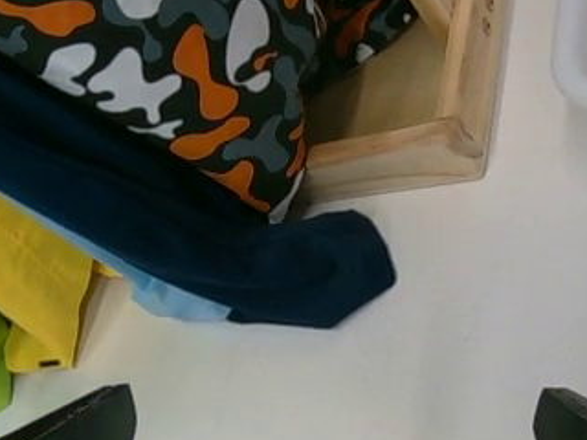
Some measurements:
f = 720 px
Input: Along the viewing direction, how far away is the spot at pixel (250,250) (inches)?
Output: 18.2 inches
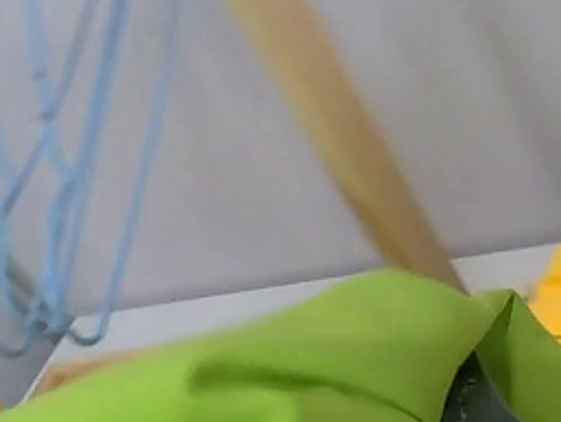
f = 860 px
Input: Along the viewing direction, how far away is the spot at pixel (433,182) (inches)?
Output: 31.2 inches
